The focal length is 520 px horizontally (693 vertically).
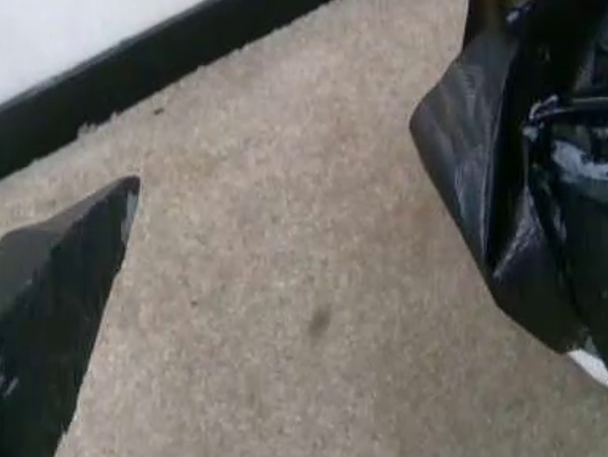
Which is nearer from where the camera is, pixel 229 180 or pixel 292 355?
pixel 292 355

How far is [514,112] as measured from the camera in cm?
11.2

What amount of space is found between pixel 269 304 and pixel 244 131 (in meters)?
0.166

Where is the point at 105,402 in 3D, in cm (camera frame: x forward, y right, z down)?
(32.5, -12.4, 8.2)

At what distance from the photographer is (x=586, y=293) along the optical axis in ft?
0.350

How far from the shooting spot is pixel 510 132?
0.112 metres

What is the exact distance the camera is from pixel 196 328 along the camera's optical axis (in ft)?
1.134

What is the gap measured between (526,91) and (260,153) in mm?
347

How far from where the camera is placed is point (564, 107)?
0.364 ft

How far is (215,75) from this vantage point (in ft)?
1.768

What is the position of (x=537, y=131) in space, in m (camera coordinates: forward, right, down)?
(0.112, 0.051, -0.016)

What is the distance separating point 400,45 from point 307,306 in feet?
0.856

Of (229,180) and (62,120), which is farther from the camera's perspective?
(62,120)

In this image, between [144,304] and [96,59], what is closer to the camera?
[144,304]

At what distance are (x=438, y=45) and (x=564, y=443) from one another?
12.58 inches

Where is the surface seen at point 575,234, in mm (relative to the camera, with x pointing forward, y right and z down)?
(109, 58, 1)

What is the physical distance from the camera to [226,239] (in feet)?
1.284

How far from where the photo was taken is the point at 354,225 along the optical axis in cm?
37.6

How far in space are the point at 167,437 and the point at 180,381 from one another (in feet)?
0.095

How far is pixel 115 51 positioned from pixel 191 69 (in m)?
0.080

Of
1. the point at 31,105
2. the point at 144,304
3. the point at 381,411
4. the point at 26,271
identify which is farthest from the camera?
the point at 31,105

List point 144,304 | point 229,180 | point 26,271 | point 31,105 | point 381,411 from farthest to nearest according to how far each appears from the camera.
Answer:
point 31,105
point 229,180
point 144,304
point 381,411
point 26,271

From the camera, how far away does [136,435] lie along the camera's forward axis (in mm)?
308
